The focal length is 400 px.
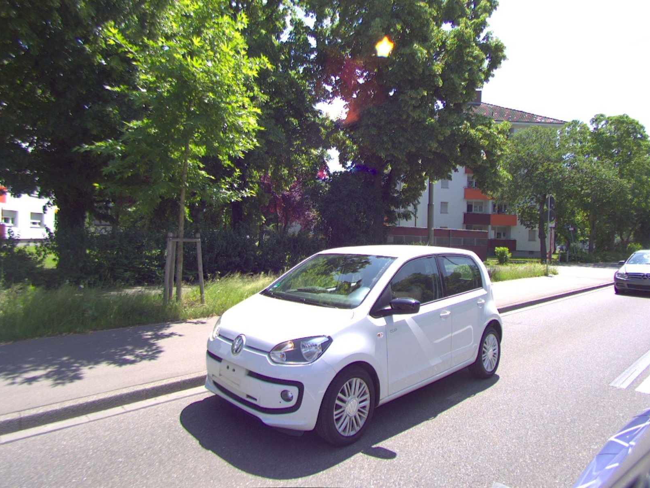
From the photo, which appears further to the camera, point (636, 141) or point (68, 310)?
point (636, 141)

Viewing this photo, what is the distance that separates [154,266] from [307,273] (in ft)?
23.8

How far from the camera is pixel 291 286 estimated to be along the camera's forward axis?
4.44m

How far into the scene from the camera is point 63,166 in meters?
11.6

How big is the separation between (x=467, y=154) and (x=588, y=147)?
23.9 meters

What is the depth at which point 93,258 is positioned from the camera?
9308 mm

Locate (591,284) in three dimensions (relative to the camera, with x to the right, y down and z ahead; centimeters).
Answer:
(958, 140, 1521)

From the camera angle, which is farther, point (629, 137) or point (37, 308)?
point (629, 137)

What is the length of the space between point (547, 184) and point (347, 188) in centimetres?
2150

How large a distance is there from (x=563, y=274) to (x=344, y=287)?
17.2 metres

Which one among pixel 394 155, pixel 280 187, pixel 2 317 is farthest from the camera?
pixel 280 187

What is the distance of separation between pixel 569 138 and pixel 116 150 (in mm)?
36170

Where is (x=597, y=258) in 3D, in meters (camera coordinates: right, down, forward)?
(21.47, 1.09, 33.36)

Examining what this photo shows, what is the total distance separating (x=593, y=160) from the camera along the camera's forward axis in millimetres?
36175

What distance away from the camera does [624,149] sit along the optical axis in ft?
117

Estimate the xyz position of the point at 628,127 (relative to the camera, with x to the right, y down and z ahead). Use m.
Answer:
(23.78, -8.80, 33.21)

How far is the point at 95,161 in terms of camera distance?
12.0 metres

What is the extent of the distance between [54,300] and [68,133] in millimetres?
5867

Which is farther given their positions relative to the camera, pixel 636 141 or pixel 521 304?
pixel 636 141

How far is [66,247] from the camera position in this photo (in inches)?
364

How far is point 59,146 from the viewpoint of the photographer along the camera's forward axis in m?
11.7

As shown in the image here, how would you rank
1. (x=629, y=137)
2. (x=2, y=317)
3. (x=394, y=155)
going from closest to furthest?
1. (x=2, y=317)
2. (x=394, y=155)
3. (x=629, y=137)

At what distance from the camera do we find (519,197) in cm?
3676
